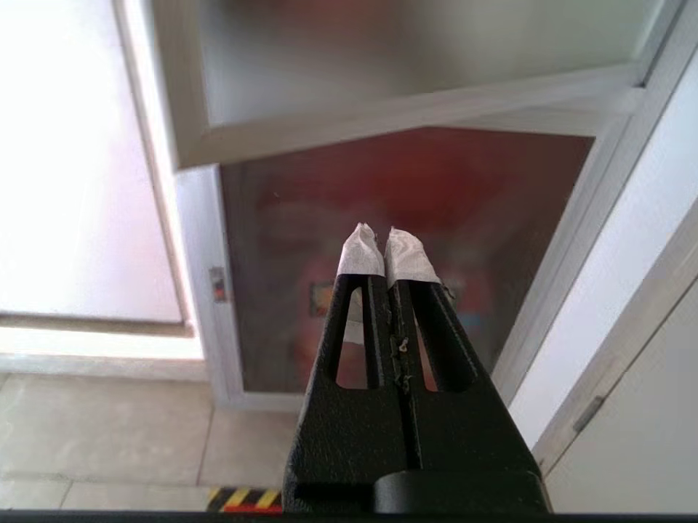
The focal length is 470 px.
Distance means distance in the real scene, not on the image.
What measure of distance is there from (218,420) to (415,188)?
2.792ft

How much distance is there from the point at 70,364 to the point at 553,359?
1188 millimetres

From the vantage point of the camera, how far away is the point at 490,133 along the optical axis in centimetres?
63.9

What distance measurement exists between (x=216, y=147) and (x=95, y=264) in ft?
2.730

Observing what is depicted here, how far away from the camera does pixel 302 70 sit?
1.241 feet

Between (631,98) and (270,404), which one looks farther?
(270,404)

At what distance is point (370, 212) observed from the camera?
0.725 metres

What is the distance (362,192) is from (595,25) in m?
0.351

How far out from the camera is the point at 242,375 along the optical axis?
39.32 inches

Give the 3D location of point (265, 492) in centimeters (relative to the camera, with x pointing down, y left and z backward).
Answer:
(53.6, 19.5, -107.7)

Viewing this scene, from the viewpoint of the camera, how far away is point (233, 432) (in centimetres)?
118.3

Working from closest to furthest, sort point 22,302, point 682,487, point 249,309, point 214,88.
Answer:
point 214,88, point 682,487, point 249,309, point 22,302

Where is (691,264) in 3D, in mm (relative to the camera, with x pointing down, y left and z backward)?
(4, -425, -582)

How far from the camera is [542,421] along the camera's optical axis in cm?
90.7

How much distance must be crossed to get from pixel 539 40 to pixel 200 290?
650 mm

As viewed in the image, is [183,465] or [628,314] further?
[183,465]

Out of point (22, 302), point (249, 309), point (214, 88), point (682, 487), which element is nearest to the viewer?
point (214, 88)

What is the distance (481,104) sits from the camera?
497mm

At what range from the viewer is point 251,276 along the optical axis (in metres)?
0.816

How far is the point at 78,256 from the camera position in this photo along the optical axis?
1047mm

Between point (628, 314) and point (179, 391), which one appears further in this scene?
point (179, 391)

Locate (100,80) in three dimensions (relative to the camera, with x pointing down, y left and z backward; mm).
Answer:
(-311, 426, -792)

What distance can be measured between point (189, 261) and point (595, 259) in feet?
2.220
